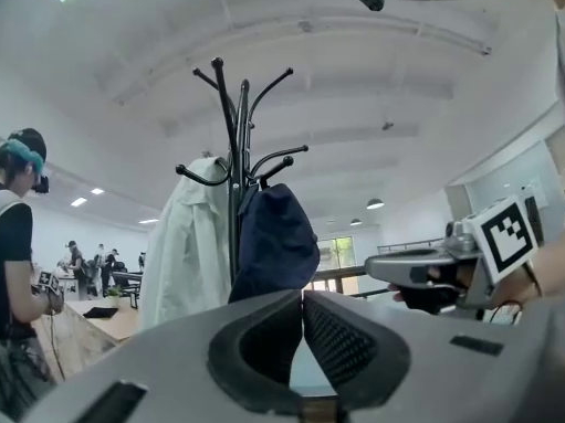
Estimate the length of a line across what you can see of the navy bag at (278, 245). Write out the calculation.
Physical span: about 13.3 cm
Edge pixels: (240, 240), (319, 252)
Span in pixels = sqrt((319 - 240)^2 + (252 - 240)^2) = 80 px
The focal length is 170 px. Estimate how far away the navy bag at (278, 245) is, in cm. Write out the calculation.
Distance from the camera = focal length * physical span / span in pixels = 170 * 13.3 / 80 = 28.3 cm
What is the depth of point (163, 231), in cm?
34.6
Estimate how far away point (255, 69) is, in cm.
192.8
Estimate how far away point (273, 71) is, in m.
2.007
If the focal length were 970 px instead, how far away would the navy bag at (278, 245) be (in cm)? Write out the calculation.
Distance from the camera = focal length * physical span / span in pixels = 970 * 13.3 / 80 = 161.3 cm
